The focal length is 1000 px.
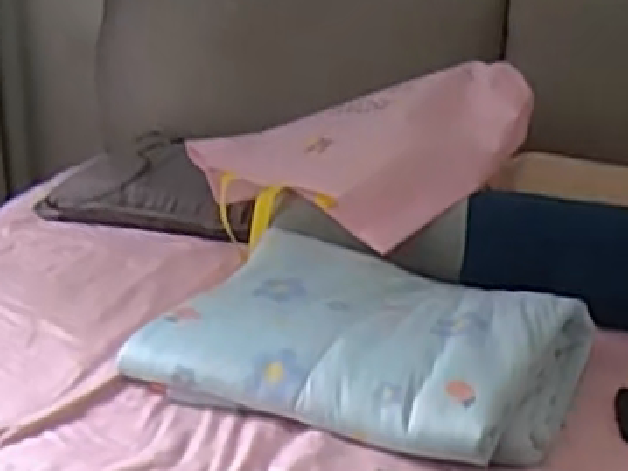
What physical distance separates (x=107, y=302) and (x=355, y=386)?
561 millimetres

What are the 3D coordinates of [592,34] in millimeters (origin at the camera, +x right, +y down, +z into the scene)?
(578, -419, 2045)

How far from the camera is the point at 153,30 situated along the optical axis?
7.285 feet

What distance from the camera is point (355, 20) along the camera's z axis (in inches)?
86.27

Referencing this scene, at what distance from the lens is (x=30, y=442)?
3.847 feet

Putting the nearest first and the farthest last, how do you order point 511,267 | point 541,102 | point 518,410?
1. point 518,410
2. point 511,267
3. point 541,102

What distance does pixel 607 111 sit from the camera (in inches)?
81.83

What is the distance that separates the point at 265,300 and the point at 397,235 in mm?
252

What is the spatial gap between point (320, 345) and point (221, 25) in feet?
3.865

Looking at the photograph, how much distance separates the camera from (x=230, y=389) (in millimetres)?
1203

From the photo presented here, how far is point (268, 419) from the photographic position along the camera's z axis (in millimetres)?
1218

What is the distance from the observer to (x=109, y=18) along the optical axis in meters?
2.220

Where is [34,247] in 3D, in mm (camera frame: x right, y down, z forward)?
(-483, 21, 1747)

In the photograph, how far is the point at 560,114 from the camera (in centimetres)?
210.3

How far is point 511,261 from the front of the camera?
1465mm

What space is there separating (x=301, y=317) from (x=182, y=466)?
10.59 inches

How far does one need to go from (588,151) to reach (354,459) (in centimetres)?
122.0

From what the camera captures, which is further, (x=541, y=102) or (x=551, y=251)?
(x=541, y=102)

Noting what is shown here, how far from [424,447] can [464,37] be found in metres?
1.246

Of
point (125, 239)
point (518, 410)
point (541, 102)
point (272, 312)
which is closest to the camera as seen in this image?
point (518, 410)

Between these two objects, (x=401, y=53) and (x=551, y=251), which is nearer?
(x=551, y=251)

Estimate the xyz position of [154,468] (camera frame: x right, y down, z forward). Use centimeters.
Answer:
(-17.3, 25.4, 109.5)

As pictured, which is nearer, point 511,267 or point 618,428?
point 618,428
